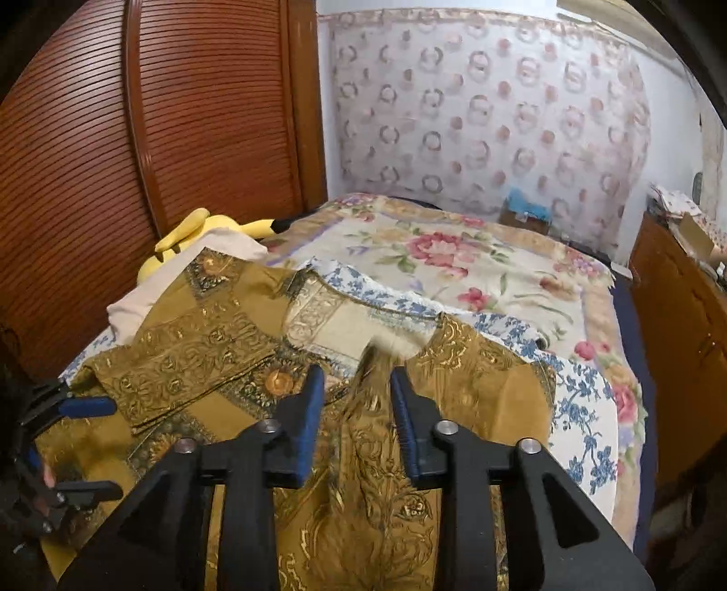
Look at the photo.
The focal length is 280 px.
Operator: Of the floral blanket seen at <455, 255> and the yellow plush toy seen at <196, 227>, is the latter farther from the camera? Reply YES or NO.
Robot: NO
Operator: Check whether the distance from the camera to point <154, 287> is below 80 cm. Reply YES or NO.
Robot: YES
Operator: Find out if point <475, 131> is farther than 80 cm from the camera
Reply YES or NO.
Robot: YES
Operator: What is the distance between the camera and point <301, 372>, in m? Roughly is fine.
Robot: 0.25 m
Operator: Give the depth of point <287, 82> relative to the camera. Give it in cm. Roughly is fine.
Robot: 92 cm
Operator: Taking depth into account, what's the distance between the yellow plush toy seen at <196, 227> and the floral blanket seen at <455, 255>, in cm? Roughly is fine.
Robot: 87 cm
